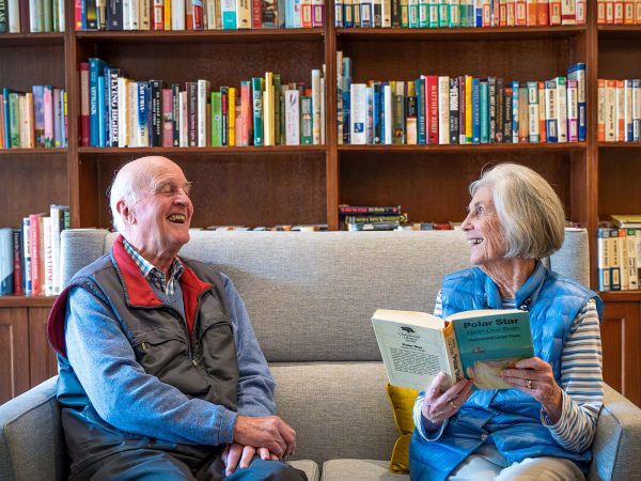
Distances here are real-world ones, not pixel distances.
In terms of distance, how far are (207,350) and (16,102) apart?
6.21ft

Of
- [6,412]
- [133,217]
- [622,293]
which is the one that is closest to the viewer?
[6,412]

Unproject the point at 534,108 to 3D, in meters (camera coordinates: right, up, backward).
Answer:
(0.88, 0.54, -3.41)

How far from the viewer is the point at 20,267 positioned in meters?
3.46

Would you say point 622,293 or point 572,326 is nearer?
point 572,326

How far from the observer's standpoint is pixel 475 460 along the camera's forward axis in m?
1.86

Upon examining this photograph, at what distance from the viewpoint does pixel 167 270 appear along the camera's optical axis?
222 cm

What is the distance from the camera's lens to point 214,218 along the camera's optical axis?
3777 mm

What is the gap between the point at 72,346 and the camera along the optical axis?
6.59 ft

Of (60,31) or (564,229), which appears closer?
(564,229)

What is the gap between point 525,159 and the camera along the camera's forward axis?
371 centimetres

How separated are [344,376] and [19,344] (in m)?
1.64

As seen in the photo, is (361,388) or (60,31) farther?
(60,31)

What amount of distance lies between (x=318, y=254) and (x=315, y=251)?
13 mm

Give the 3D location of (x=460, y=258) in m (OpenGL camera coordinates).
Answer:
(0.40, -0.05, -2.37)

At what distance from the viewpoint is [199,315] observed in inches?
84.7

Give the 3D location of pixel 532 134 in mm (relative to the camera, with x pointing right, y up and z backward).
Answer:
(872, 437, -3404)

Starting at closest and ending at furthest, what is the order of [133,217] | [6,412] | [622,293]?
[6,412] < [133,217] < [622,293]

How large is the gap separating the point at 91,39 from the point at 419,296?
1967 millimetres

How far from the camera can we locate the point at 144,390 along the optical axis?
6.26 ft

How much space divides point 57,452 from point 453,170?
2309 millimetres

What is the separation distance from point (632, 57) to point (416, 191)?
44.1 inches

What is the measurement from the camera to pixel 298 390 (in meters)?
2.28
